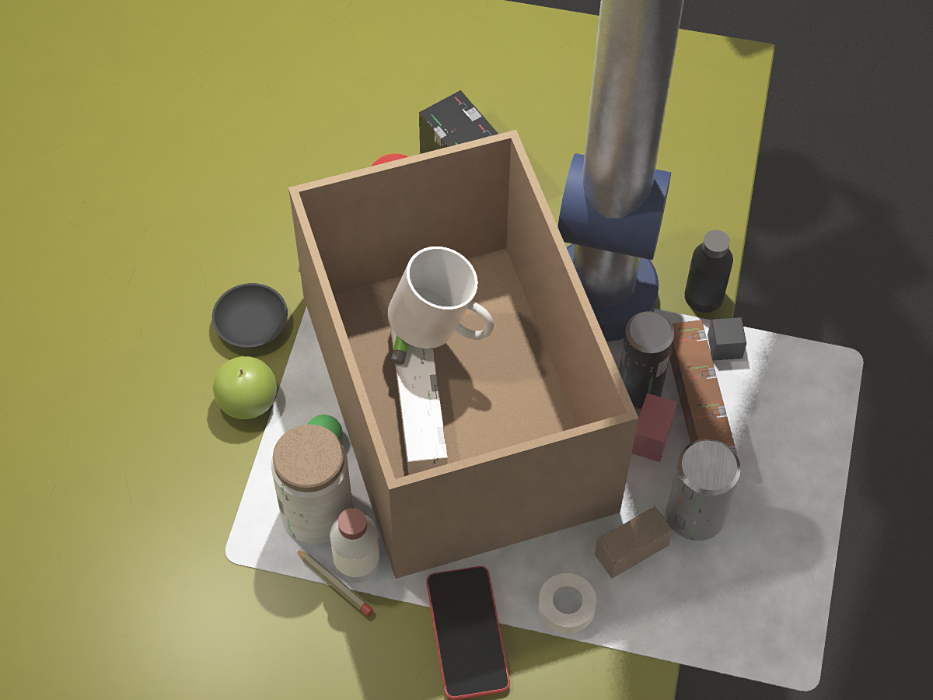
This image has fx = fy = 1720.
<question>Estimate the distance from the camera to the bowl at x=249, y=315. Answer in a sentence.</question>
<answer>Relative to the camera, the bowl at x=249, y=315 sits at a depth of 6.7 feet.</answer>
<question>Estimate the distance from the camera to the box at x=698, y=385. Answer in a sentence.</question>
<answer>Relative to the camera, the box at x=698, y=385 sits at a depth of 6.4 feet.</answer>
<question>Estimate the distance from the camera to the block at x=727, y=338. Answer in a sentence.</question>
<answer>Relative to the camera, the block at x=727, y=338 sits at a depth of 6.5 feet.</answer>
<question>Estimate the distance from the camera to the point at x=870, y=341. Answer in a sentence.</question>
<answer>Relative to the camera, the point at x=870, y=341 sits at a depth of 9.2 feet.</answer>
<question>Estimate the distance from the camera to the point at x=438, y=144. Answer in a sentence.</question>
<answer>Relative to the camera, the point at x=438, y=144 sits at a depth of 6.9 feet.</answer>
